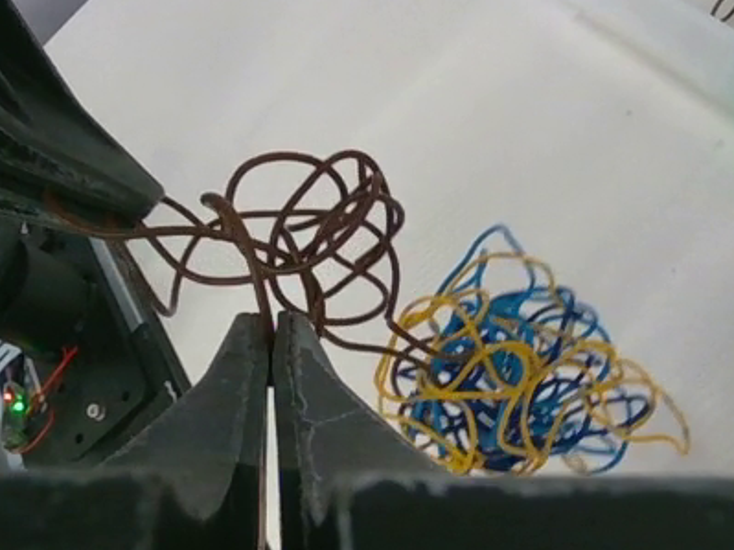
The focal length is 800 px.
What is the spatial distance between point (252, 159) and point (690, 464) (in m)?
0.297

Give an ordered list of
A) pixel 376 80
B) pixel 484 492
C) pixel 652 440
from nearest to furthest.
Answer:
pixel 484 492
pixel 652 440
pixel 376 80

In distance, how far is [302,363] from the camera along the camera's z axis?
4.48 inches

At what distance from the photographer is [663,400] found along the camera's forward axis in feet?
1.116

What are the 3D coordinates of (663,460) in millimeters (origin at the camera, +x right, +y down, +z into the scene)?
(115, 73, 332)

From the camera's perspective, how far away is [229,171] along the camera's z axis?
50.1 centimetres

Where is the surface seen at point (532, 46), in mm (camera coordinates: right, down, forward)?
(87, -122, 430)

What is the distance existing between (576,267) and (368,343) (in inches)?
4.24

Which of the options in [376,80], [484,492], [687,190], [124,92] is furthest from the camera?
[124,92]

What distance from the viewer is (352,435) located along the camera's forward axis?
3.49 inches

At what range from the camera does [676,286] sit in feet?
1.161

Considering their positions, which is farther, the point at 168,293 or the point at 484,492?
the point at 168,293

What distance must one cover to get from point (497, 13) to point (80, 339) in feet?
1.045

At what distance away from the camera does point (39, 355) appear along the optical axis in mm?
488

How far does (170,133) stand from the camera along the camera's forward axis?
54.1cm

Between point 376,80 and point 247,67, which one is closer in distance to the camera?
point 376,80

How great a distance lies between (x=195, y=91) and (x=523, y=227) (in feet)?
0.881

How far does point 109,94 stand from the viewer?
23.35 inches

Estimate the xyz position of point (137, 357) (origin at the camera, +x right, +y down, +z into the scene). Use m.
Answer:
(-0.138, 0.049, 0.466)

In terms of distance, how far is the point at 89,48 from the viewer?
0.629 m

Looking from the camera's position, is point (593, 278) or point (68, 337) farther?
point (68, 337)

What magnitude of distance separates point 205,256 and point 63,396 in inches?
4.89

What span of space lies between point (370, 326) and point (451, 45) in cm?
17.0
